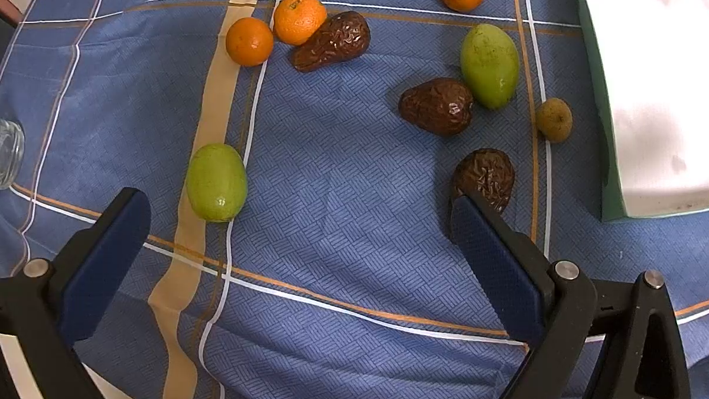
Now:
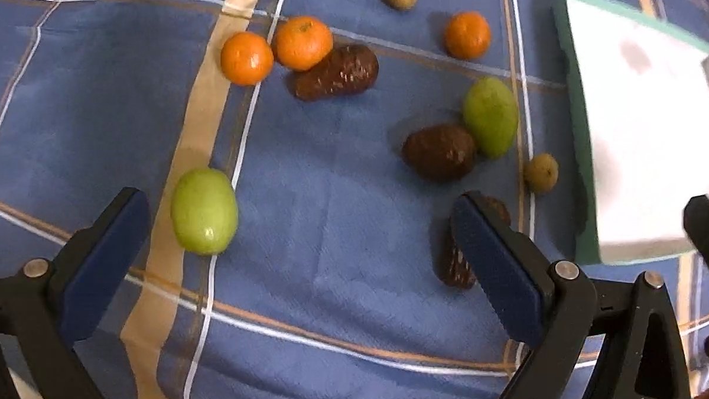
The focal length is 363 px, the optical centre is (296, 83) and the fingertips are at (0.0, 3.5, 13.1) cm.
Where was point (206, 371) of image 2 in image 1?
[223, 333]
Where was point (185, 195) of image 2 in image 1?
[196, 170]
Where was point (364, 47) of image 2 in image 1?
[353, 13]
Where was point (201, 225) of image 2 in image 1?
[212, 196]
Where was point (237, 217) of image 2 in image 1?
[246, 186]
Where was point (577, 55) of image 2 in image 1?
out of view
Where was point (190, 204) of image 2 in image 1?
[200, 178]
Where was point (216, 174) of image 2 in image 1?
[225, 148]
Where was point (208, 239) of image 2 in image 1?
[220, 208]
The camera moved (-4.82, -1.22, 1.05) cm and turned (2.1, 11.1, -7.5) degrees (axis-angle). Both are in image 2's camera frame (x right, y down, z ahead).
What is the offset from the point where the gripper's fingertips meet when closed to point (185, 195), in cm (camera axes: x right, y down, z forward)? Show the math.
Same point in image 1: (196, 170)
Lens distortion: small
Without the rotation = (196, 170) rotated by (-2.1, -11.1, 7.5) degrees = (101, 172)
Disparity in x = 101 − 185 = -84 px
Pixels from centre = 101 − 296 = -195 px
Depth = (focal length × move right − pixels from centre × move ahead) ÷ disparity = (363 × (-4.82) − (-195) × 1.05) ÷ (-84) = (-1749.66 − (-204.75)) ÷ (-84) = -1544.91 ÷ (-84) = 18.4 cm
Right of the camera ≈ -6.0 cm
Down from the camera ≈ 6.1 cm
Offset = (right, down, depth) − fingertips = (-6.0, 6.1, 18.4) − (0.0, 3.5, 13.1) = (-6.0, 2.6, 5.3) cm
Would the fingertips close on that exact spot? no
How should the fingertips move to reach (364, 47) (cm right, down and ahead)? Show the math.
Same point in image 1: (353, 13)
Lens distortion: small
Without the rotation = (353, 13) rotated by (-2.1, -11.1, 7.5) degrees = (290, 31)
Disparity in x = 290 − 364 = -74 px
Pixels from centre = 290 − 296 = -6 px
Depth = (focal length × move right − pixels from centre × move ahead) ÷ disparity = (363 × (-4.82) − (-6) × 1.05) ÷ (-74) = (-1749.66 − (-6.3)) ÷ (-74) = -1743.36 ÷ (-74) = 23.6 cm
Right of the camera = (x − centre x) × depth ÷ focal length = (364 − 296) × 23.6 ÷ 363 = 4.4 cm
Down from the camera = (y − centre y) × depth ÷ focal length = (47 − 83) × 23.6 ÷ 363 = -2.3 cm
Offset = (right, down, depth) − fingertips = (4.4, -2.3, 23.6) − (0.0, 3.5, 13.1) = (4.4, -5.8, 10.5) cm
Would the fingertips close on that exact spot? no
